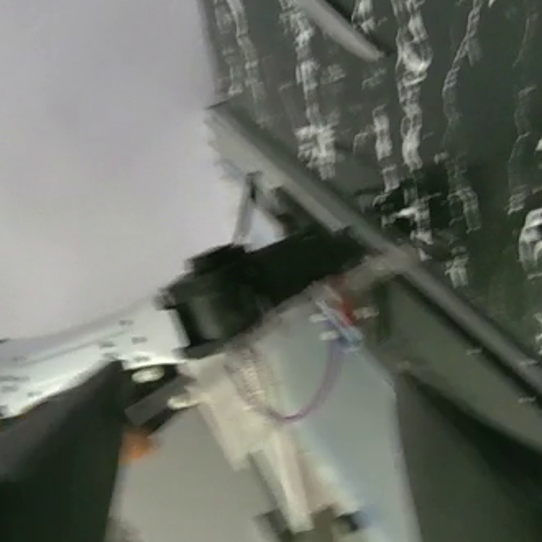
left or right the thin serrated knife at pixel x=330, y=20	right
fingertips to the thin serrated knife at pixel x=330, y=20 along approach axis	0.330 metres
